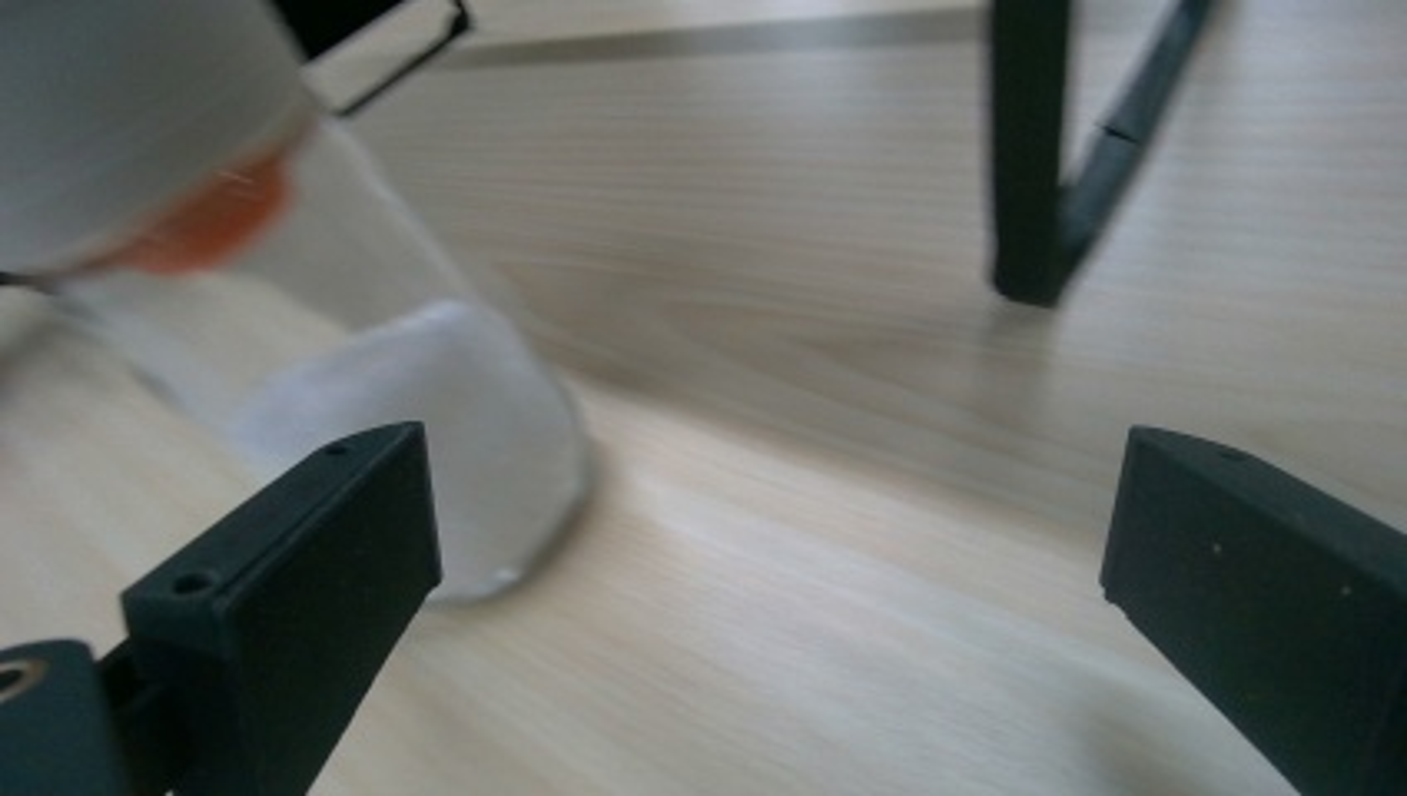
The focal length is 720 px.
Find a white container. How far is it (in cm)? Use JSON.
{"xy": [207, 220], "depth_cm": 10.2}
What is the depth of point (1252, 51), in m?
0.216
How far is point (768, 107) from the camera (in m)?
0.287
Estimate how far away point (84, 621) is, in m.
0.206
